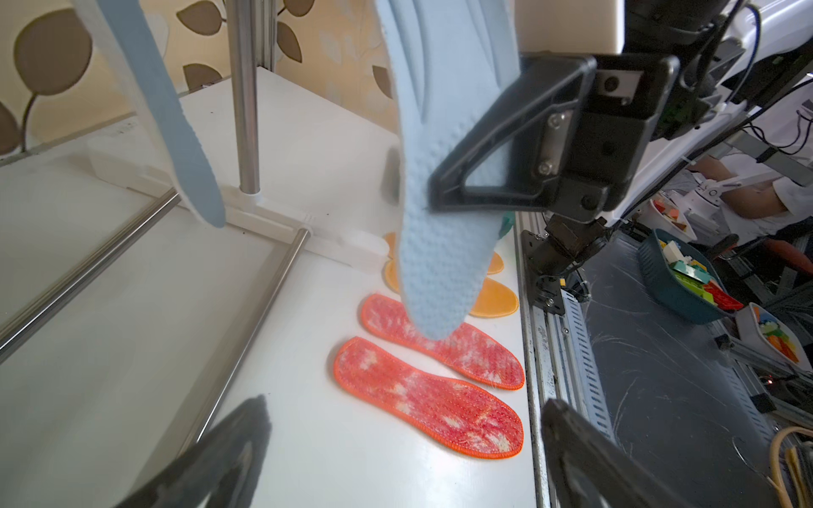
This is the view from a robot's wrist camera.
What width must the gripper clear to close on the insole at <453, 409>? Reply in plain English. To fit around the insole at <453, 409>, the fingers should spread 61 mm.
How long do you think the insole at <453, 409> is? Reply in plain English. The object referred to as the insole at <453, 409> is roughly 238 mm long.
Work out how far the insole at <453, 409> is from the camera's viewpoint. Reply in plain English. The camera is separated from the insole at <453, 409> by 332 mm.
